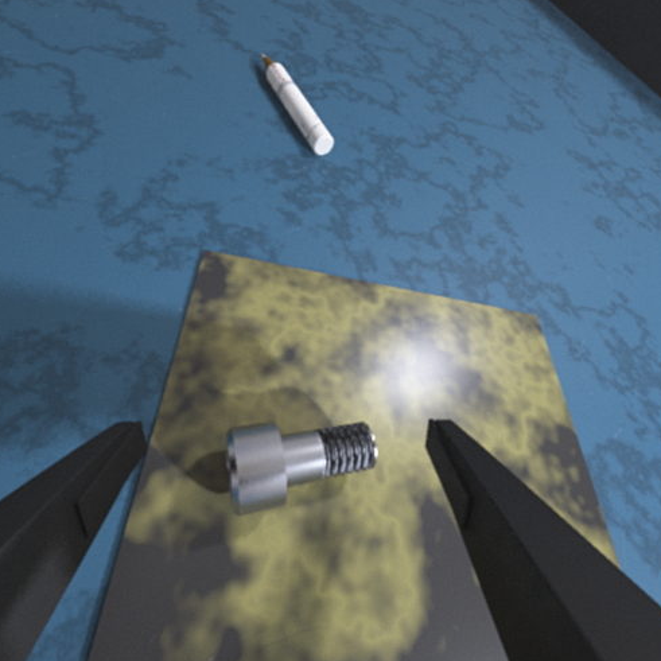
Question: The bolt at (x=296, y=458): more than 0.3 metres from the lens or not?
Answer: no

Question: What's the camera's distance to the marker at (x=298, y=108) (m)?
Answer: 0.270 metres

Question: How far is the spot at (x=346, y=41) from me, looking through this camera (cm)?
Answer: 38.8 centimetres

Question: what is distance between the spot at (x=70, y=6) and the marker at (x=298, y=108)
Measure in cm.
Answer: 20.7 centimetres

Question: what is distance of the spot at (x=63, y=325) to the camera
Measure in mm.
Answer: 157 millimetres

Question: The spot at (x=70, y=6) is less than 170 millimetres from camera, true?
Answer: no

